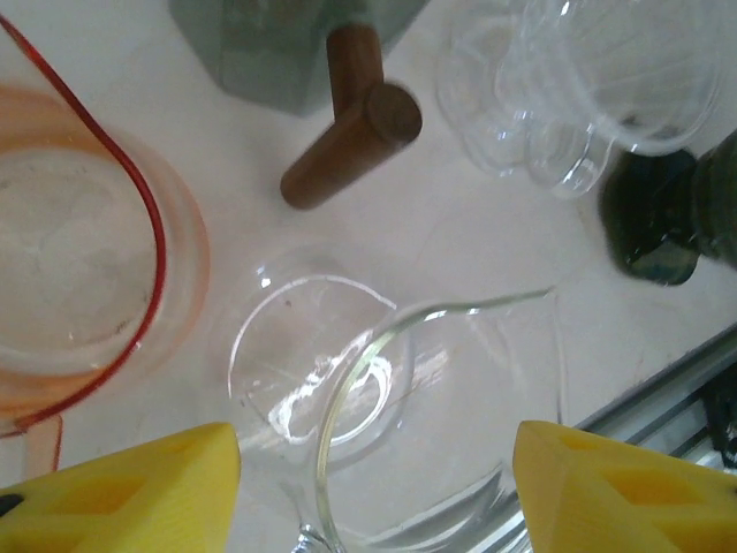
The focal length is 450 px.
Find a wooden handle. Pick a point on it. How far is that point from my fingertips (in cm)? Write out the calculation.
Where the fingertips would meet: pixel (376, 444), depth: about 9.4 cm
Wooden handle: pixel (377, 127), depth: about 11.9 cm
Ahead = object depth - fingertip depth = 11.9 - 9.4 = 2.5 cm
Right of the fingertips: about 0.1 cm
Down from the fingertips: about -7.4 cm
Straight-line distance = sqrt(ahead^2 + right^2 + down^2) = sqrt(2.5^2 + 0.1^2 + (-7.4)^2) = 7.8 cm
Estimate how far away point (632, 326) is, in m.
0.297
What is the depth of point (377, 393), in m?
0.224
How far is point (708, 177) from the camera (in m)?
0.231
